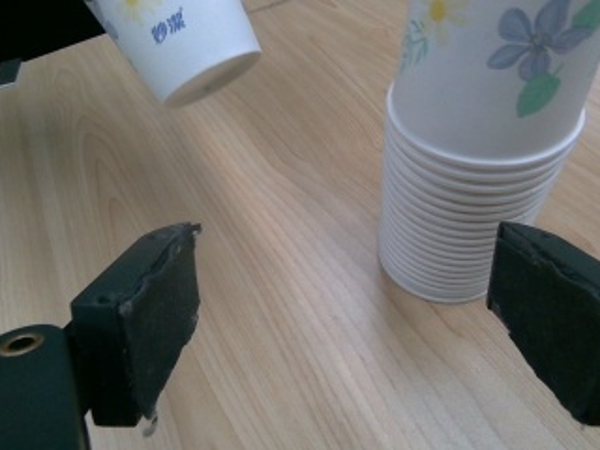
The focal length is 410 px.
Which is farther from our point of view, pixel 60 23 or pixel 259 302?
pixel 60 23

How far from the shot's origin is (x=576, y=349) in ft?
0.226

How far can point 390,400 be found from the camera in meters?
0.188

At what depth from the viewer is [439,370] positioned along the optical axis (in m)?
0.193

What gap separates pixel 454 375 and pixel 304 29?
35.4 centimetres

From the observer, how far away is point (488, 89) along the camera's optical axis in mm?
118

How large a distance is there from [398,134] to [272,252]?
4.67 inches

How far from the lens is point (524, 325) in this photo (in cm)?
8.3

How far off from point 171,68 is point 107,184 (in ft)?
0.534

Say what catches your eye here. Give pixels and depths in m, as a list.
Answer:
- held cup (180, 44): 0.166 m

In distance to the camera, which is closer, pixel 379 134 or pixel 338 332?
pixel 338 332

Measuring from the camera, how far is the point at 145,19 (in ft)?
0.544

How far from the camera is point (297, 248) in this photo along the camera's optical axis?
247mm

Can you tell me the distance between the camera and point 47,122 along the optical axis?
1.177 ft

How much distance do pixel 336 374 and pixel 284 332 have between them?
35 millimetres

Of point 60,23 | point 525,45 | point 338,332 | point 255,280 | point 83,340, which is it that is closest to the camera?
point 83,340

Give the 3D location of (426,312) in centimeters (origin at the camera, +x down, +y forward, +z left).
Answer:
(4.6, 21.2, -6.6)

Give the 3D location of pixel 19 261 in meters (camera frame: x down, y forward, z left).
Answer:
(0.024, 0.266, 0.181)
